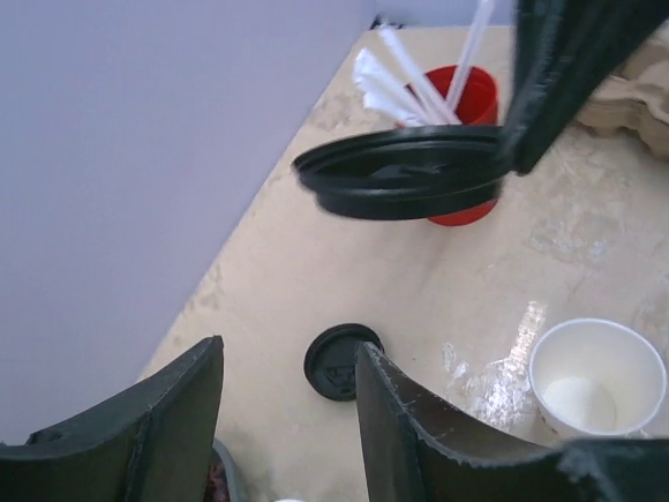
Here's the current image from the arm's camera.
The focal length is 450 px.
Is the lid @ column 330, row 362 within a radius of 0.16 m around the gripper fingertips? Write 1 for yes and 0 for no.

0

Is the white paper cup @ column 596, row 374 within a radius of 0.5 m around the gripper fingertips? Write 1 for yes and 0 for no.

1

